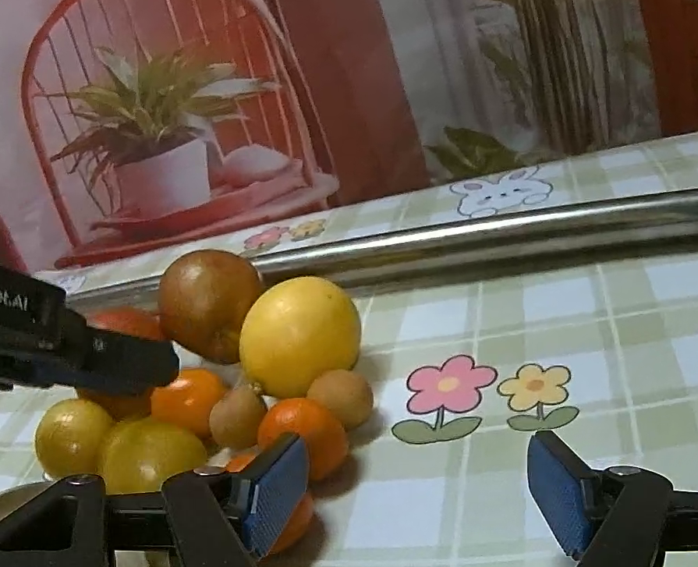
The point at (125, 324) nearer to the lens than the point at (95, 105)?
Options: Yes | No

Yes

Which has the lower depth value, the point at (59, 508) or the point at (370, 476)?
Options: the point at (370, 476) | the point at (59, 508)

the point at (59, 508)

From the camera's point of view, is the point at (122, 151) more than 200 cm away?
Options: Yes | No

No

From the camera, how far is the point at (316, 60)?
Options: 108.3 cm | 63.5 cm | 37.2 cm | 184.8 cm

63.5 cm

